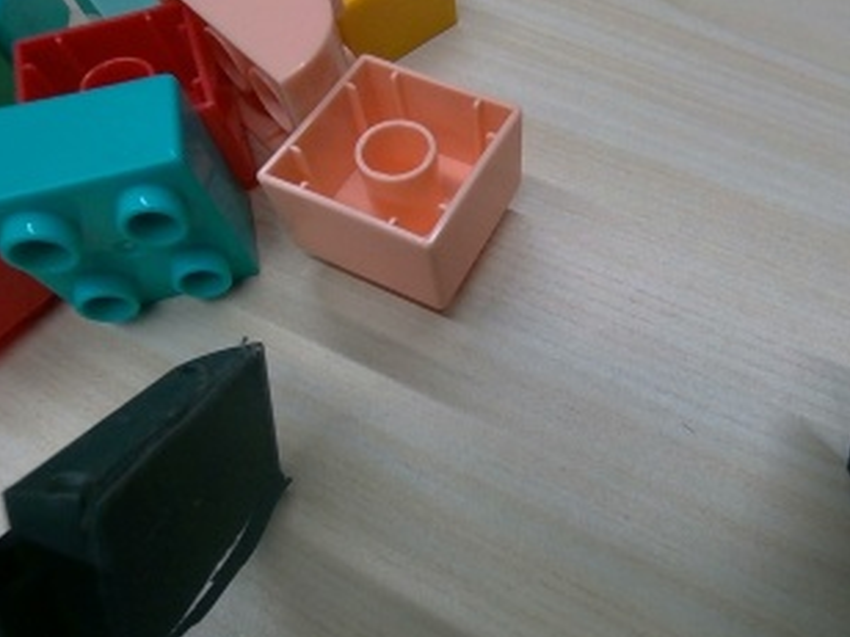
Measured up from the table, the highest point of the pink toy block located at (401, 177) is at 0.9 inches.
